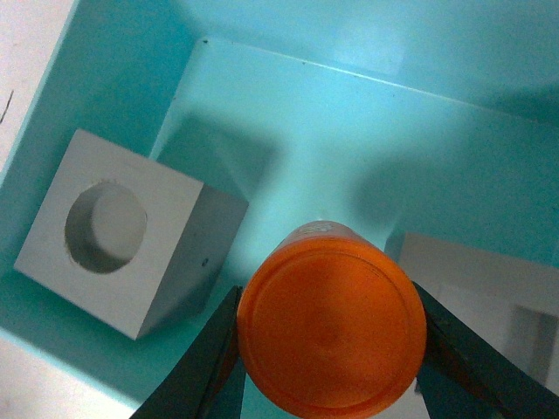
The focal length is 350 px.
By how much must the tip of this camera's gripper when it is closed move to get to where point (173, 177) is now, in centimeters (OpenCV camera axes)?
(-6.6, -4.2, 9.0)

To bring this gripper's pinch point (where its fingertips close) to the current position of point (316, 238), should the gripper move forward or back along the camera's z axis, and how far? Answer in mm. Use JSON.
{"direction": "back", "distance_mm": 19}

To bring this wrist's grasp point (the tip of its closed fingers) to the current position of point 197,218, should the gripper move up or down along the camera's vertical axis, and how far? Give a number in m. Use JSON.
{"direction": "up", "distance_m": 0.020}

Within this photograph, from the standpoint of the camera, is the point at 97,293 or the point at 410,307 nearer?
the point at 410,307

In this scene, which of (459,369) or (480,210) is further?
(480,210)

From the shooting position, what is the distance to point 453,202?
0.235 meters

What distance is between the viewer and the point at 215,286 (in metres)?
0.260

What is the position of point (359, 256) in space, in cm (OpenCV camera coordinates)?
(1.8, 1.0, 8.0)

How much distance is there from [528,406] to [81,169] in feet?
0.716

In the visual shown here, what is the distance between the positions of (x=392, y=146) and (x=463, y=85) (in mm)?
58

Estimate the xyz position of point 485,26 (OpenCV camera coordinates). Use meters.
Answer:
(0.104, -0.095, 0.174)

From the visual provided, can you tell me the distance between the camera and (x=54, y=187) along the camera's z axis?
20.0 centimetres

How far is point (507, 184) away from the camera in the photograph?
0.230 meters

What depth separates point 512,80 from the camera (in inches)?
8.02

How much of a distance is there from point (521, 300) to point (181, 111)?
0.260 m

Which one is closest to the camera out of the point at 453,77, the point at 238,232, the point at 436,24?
the point at 436,24

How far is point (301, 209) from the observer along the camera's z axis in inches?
10.05

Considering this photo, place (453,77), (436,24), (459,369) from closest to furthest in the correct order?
(459,369) < (436,24) < (453,77)

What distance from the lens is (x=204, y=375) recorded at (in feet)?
0.219

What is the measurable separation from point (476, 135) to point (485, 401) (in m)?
0.218

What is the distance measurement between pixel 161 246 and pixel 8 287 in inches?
3.82

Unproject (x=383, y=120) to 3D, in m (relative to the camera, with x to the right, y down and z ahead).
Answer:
(0.075, -0.068, 0.252)

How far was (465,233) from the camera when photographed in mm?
231

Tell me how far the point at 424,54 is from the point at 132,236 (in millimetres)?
207

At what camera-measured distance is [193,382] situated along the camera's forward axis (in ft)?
0.213

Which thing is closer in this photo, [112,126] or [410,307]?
[410,307]

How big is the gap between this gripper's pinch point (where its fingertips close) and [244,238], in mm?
164
